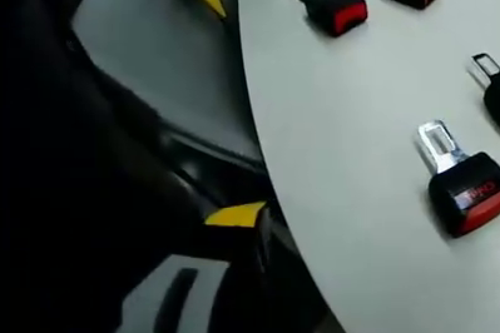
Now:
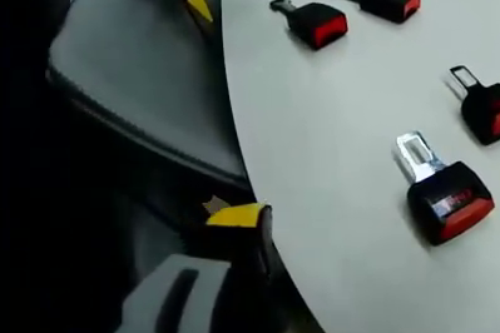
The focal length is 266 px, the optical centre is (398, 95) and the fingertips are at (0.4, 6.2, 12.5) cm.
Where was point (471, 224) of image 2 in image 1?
[493, 217]
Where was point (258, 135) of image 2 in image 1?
[277, 122]
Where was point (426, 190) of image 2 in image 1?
[448, 182]
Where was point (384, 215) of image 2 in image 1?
[404, 207]
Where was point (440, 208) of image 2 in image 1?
[462, 200]
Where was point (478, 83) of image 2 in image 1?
out of view
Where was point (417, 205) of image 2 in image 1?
[439, 197]
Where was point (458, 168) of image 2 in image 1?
[480, 159]
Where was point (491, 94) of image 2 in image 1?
out of view
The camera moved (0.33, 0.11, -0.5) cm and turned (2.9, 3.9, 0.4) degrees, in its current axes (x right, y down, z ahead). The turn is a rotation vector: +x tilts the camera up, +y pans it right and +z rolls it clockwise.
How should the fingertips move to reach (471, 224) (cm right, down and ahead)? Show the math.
Same point in image 1: (493, 217)
Lens distortion: too large to triangulate
Estimated depth ≈ 16.2 cm
Right of the camera ≈ 5.0 cm
Down from the camera ≈ 8.9 cm
From the fingertips = (right, down, depth) - fingertips = (5.0, 8.9, 16.2) - (0.4, 6.2, 12.5) = (4.6, 2.7, 3.7) cm
Between the fingers? no
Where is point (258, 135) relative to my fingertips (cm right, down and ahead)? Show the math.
Same point in image 1: (277, 122)
Lens distortion: too large to triangulate
Estimated depth ≈ 21.1 cm
Right of the camera ≈ -12.4 cm
Down from the camera ≈ 3.6 cm
From the fingertips = (right, down, depth) - fingertips = (-12.4, 3.6, 21.1) - (0.4, 6.2, 12.5) = (-12.8, -2.6, 8.6) cm
Between the fingers? no
